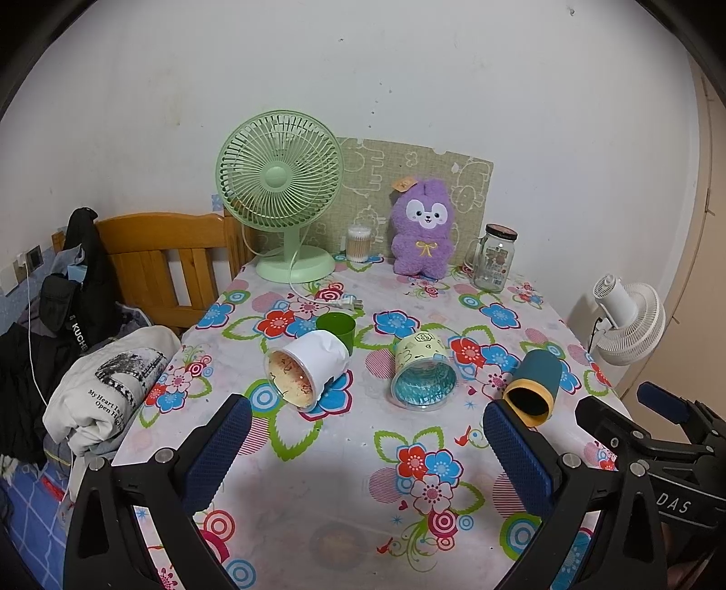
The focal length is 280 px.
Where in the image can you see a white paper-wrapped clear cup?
(306, 370)

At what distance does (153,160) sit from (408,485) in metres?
0.897

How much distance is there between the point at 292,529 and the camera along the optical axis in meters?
0.181

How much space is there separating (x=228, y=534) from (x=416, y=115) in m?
0.756

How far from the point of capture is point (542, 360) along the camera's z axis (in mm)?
310

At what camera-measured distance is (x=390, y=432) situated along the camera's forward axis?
27.9 cm

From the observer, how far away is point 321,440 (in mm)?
264

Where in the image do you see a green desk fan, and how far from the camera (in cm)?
(282,199), 41.0 cm

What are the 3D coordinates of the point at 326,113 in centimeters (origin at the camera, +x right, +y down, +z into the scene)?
(-8.8, -45.2, 49.6)

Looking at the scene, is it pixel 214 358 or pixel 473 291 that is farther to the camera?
pixel 473 291

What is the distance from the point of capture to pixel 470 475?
235 mm

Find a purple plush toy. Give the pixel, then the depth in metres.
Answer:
[424, 227], 0.554 metres

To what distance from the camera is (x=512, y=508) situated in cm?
19.8

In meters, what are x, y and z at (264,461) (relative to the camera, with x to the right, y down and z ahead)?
(-0.099, 0.141, 0.234)

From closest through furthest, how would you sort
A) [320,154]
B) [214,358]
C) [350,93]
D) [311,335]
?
[311,335] < [214,358] < [320,154] < [350,93]

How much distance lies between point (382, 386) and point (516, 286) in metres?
0.488

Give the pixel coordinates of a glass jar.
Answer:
(495, 258)

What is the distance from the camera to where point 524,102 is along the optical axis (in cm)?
45.1

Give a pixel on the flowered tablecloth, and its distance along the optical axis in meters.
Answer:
(345, 454), 0.253 meters

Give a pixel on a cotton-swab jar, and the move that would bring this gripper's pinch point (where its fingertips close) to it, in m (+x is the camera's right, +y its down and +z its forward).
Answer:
(359, 243), offset (-0.015, -0.203, 0.492)

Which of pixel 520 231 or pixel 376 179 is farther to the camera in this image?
pixel 520 231

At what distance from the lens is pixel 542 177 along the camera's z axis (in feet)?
1.834

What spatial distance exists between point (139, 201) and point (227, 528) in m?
0.845
